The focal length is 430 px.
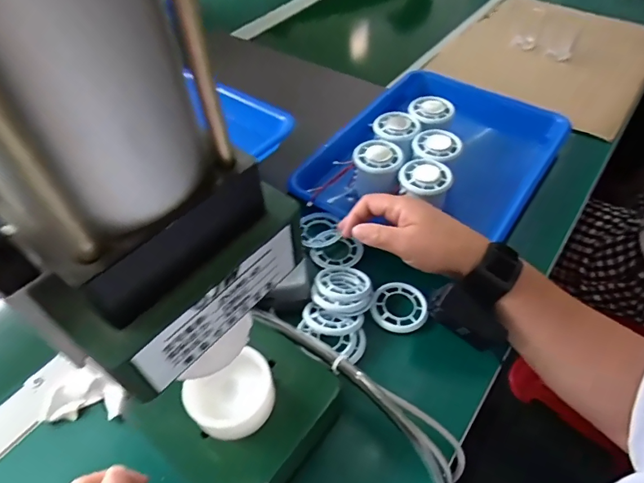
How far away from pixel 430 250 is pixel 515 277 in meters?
0.079

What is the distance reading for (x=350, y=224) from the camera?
1.386ft

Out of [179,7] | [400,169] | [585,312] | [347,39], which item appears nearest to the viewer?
[179,7]

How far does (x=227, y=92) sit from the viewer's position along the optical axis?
0.517 m

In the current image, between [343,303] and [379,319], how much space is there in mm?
40

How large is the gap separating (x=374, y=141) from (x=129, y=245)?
423mm

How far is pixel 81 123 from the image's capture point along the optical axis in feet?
0.393

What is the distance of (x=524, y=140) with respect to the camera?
64.6 centimetres

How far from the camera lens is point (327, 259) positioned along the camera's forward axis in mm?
476

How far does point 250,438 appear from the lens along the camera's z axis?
1.026 ft

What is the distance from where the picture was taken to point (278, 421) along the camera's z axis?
322mm

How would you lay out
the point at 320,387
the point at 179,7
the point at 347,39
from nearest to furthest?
the point at 179,7 < the point at 320,387 < the point at 347,39

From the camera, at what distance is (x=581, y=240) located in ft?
2.817

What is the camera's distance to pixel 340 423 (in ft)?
1.206

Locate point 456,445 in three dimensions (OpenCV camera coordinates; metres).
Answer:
(0.109, 0.164, 0.340)

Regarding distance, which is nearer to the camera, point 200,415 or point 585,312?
point 200,415

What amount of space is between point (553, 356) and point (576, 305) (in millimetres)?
51

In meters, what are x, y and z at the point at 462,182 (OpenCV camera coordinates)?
(0.244, -0.101, 0.742)

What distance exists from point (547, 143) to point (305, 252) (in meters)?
0.408

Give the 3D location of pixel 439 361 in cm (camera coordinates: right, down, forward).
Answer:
(11.7, 12.0, 42.4)

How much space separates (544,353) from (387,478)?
177mm

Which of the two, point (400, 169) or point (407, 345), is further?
point (400, 169)

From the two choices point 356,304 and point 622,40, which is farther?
point 622,40
